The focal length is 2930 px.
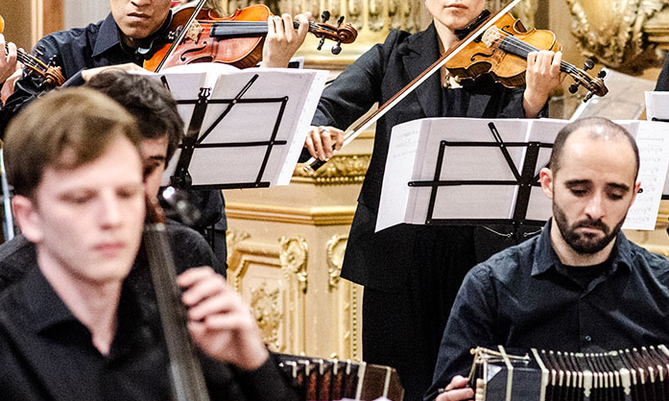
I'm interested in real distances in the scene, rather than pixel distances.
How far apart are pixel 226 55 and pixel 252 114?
0.89m

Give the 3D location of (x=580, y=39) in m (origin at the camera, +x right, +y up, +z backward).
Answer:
(0.94, 0.61, -11.14)

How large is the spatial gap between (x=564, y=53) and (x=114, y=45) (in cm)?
442

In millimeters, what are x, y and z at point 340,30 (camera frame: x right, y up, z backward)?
(15, 456, -7844)

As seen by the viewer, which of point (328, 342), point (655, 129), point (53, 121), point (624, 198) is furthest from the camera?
point (328, 342)

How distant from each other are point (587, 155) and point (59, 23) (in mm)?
6698

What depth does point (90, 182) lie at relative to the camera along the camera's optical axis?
3425mm

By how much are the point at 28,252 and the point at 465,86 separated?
3.01 m

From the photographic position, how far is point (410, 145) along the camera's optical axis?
22.2 ft

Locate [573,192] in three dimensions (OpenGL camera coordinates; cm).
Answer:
(46, 2, -565)

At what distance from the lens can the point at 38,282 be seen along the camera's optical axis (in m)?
3.56

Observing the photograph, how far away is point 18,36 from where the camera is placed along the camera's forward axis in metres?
11.9

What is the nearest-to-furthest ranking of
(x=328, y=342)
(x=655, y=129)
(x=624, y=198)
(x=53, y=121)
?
(x=53, y=121) < (x=624, y=198) < (x=655, y=129) < (x=328, y=342)

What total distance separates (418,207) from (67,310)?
11.0ft

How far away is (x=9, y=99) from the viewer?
23.9 ft

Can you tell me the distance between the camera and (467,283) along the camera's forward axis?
5.78 m

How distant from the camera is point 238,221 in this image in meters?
10.9

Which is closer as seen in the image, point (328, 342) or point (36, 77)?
point (36, 77)

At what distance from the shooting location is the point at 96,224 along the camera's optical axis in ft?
11.3

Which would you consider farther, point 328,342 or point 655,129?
point 328,342

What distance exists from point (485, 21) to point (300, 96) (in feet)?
2.88

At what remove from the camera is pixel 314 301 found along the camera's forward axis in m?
10.4

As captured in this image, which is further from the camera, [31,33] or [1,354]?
[31,33]
